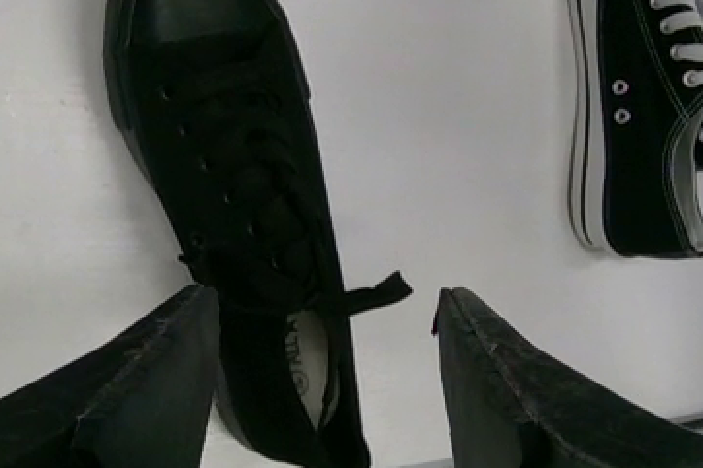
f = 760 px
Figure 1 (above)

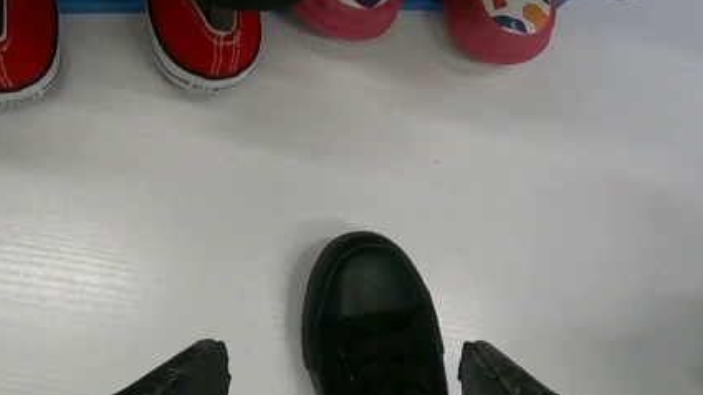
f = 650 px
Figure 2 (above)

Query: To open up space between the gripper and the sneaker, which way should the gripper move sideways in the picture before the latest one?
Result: left
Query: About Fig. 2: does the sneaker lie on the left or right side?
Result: left
